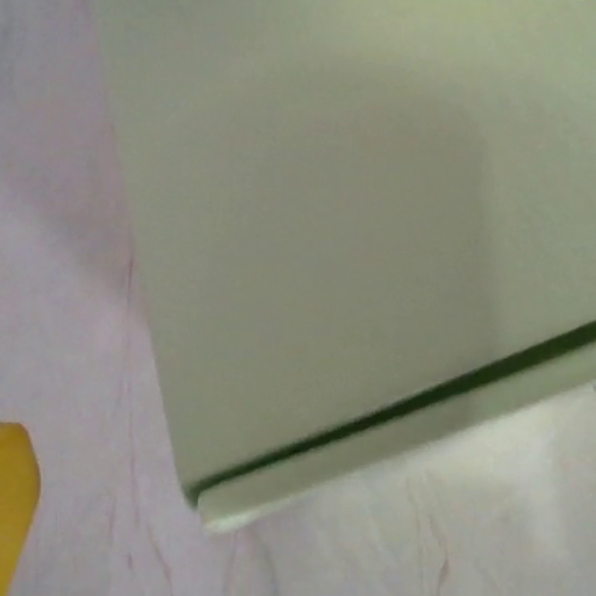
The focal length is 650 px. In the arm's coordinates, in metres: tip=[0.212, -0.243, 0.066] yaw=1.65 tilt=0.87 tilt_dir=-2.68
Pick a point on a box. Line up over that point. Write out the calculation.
Box: at (482, 128)
Where the gripper would land: (378, 458)
Error right in the image ≈ 0.021 m
Error up in the image ≈ 0.050 m
Image right, in the arm's axes = (cos(yaw), sin(yaw)) = (cos(1.65), sin(1.65)) = (-0.079, 0.997)
Image up, in the arm's axes = (-sin(yaw), cos(yaw)) = (-0.997, -0.079)
Move = error right · image right + error up · image up = 0.021 · (-0.079, 0.997) + 0.050 · (-0.997, -0.079) = (-0.052, 0.017) m
Goal = tip + move = (0.212, -0.243) + (-0.052, 0.017) = (0.160, -0.226) m
Length of the move = √((-0.052)² + 0.017²) = 0.055 m
Lined up to begin with (within 0.02 m)? 0.055 ≥ 0.02, so no
